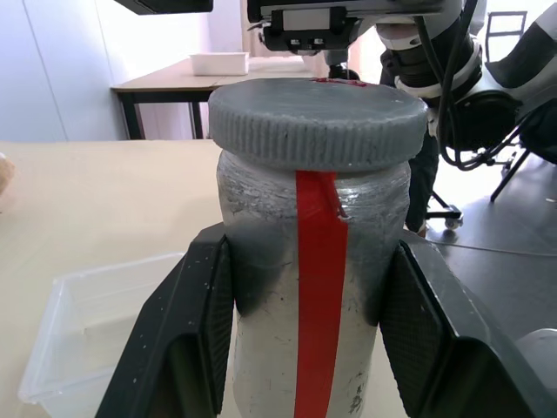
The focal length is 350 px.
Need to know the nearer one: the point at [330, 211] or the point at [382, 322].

point at [330, 211]

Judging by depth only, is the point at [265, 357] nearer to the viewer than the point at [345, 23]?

yep

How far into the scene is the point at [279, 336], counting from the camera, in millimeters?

79

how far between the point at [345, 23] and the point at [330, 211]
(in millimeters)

97

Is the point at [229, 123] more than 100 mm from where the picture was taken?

nope

